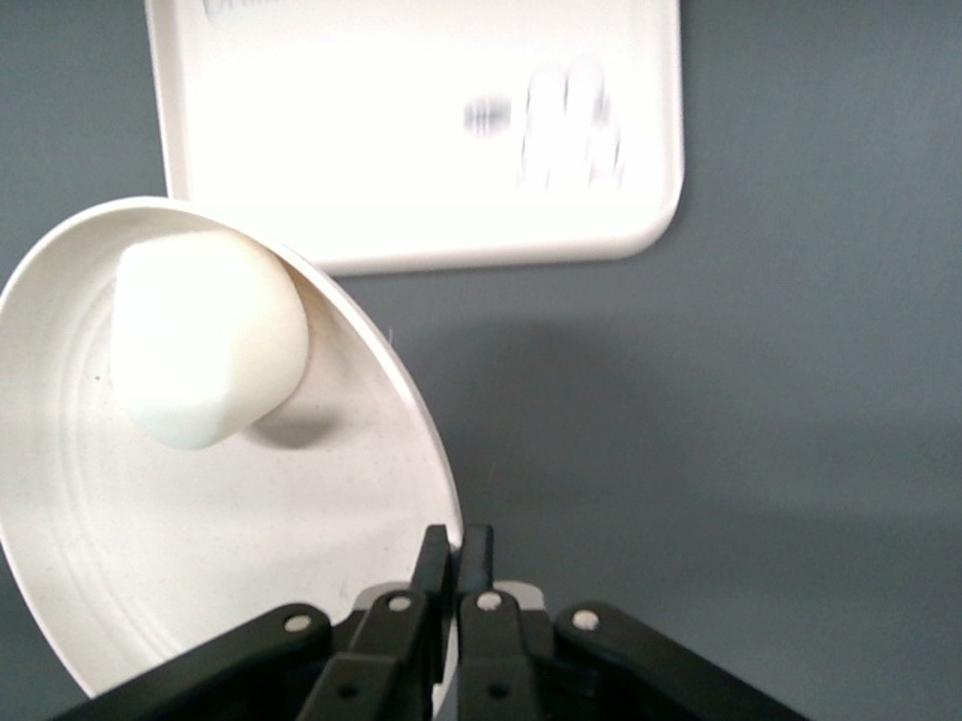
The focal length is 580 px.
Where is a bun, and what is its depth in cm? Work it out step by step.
Location: (208, 343)
Edges: (208, 230), (208, 445)
Span in the image = 445 - 230 = 215 px
True span ≈ 6.8 cm
Depth = focal length × true span / span in the image = 580 × 6.8 / 215 = 18.3 cm
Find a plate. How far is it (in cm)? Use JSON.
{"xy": [227, 497], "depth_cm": 21.8}
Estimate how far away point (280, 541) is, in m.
0.211
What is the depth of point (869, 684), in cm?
32.5
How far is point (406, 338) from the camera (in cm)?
35.3
